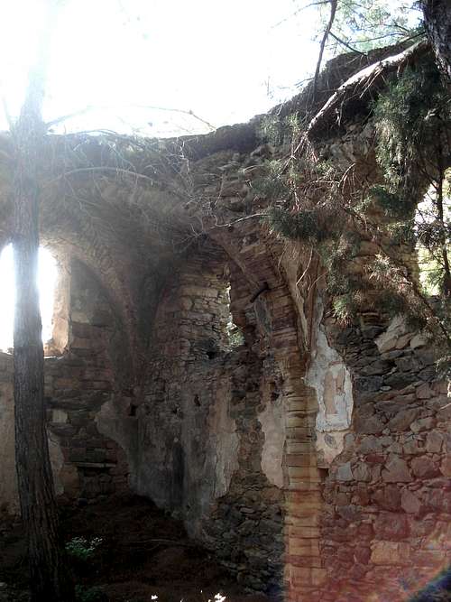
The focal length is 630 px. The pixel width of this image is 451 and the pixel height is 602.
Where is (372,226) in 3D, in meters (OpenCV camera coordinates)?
(0.99, -0.50, 4.27)

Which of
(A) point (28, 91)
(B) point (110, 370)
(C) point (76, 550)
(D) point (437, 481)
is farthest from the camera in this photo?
(B) point (110, 370)

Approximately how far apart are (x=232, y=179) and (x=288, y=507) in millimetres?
3399

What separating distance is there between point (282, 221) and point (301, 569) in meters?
3.43

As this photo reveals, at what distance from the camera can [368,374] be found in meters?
5.51

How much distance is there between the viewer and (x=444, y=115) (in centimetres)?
357

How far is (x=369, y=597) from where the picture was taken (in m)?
5.18

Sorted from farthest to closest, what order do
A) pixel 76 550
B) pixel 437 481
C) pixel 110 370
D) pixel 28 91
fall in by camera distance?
pixel 110 370 > pixel 76 550 > pixel 28 91 > pixel 437 481

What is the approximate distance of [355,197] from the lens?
4598mm

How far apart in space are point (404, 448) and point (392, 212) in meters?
2.12

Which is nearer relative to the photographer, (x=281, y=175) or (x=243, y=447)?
(x=281, y=175)

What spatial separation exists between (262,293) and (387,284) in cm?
288

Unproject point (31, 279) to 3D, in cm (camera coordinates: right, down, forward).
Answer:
(-172, -19, 560)

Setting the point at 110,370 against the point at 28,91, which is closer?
the point at 28,91

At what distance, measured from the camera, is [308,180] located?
4.86 m

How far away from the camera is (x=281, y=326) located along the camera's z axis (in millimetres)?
6520

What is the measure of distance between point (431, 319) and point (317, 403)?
8.16 ft

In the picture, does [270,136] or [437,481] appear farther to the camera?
[270,136]

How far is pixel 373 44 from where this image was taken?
5625 mm

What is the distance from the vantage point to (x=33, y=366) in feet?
17.8

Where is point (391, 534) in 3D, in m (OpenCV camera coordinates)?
(1.32, 1.86, 5.05)

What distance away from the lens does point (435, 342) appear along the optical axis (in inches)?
151

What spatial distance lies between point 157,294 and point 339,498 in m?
4.86
